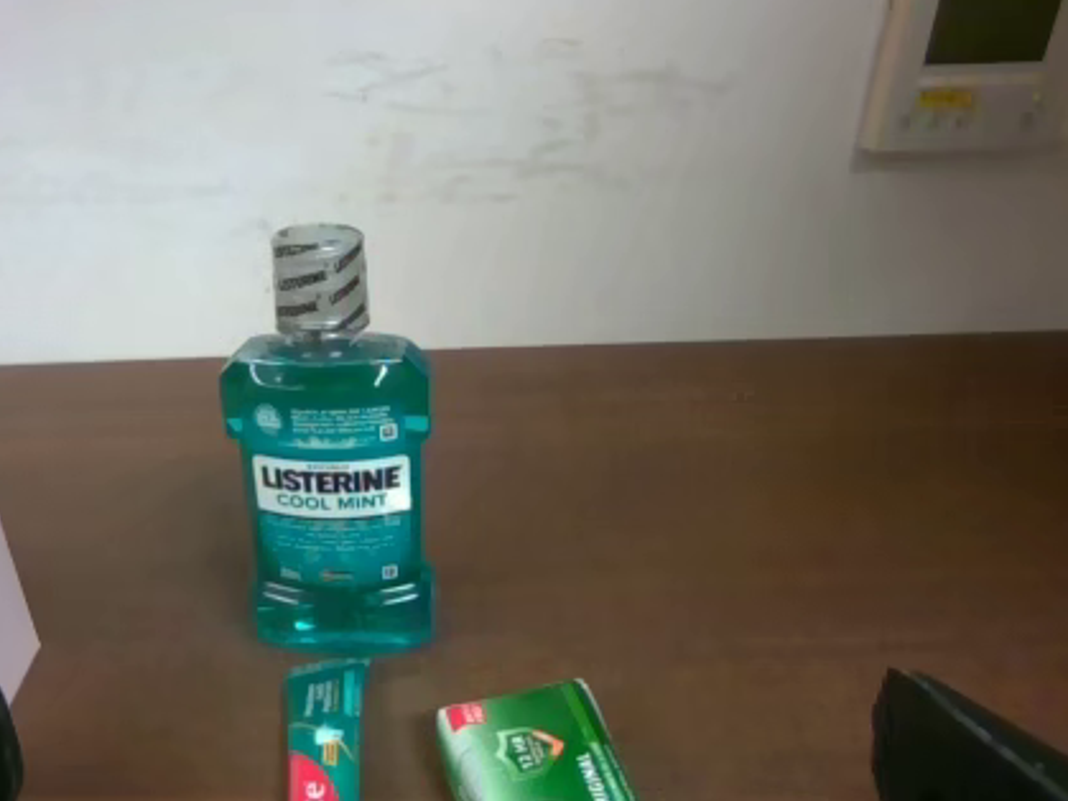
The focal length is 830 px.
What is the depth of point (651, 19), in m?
0.53
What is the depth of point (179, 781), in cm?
29.7
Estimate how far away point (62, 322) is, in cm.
61.9
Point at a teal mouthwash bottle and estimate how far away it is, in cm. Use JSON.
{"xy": [327, 381], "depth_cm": 29.8}
